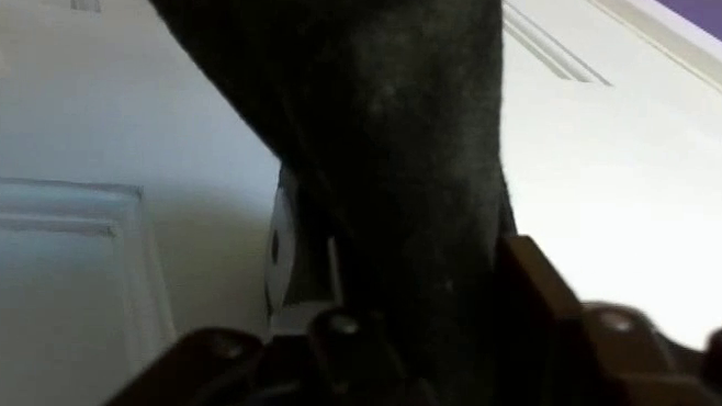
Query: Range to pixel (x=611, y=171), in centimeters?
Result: 51.9 cm
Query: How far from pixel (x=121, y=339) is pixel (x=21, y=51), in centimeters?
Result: 20.6 cm
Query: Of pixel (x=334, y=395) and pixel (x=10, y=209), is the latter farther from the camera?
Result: yes
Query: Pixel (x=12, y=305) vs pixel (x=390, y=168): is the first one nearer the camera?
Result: no
